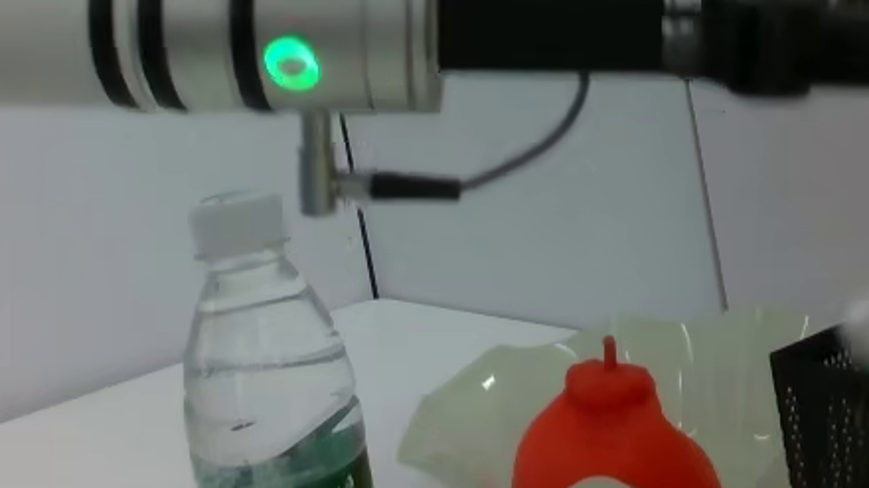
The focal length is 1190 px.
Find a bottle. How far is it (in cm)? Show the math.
Pixel: (277, 435)
Endpoints: (186, 392), (350, 365)
Size in pixels = √((350 - 186)² + (392 - 365)²) = 166 px
Real size ≈ 5.6 cm
Distance from the camera = focal length · real size / size in pixels = 1190 · 5.6 / 166 = 40.1 cm
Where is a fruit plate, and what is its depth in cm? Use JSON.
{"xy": [706, 364], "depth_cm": 59.8}
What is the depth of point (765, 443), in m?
0.555
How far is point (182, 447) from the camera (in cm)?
72.6
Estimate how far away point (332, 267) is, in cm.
102.0
